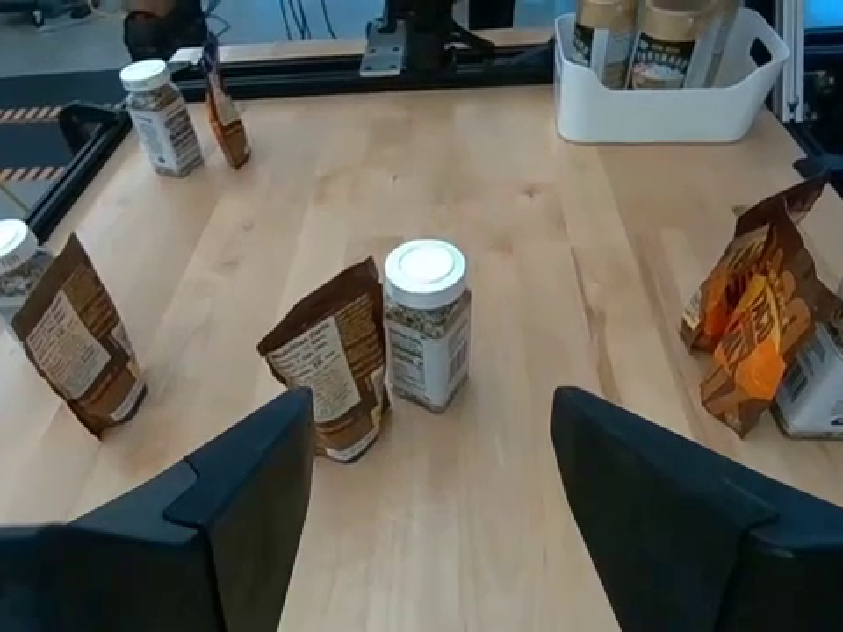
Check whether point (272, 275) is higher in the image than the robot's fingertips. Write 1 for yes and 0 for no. 1.
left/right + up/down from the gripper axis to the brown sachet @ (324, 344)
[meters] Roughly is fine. You'd move 0.04 meters left and 0.06 meters down.
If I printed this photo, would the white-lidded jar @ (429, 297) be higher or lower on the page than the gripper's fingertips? In the photo, the white-lidded jar @ (429, 297) appears higher than the gripper's fingertips.
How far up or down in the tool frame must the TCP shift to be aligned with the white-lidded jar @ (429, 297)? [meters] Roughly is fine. Shift 0.03 meters down.
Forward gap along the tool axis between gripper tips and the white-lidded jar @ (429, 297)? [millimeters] 188 millimeters forward.
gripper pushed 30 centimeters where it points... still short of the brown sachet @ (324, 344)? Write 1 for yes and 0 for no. 0
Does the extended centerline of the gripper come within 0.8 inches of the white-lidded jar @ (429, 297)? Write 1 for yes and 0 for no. 0
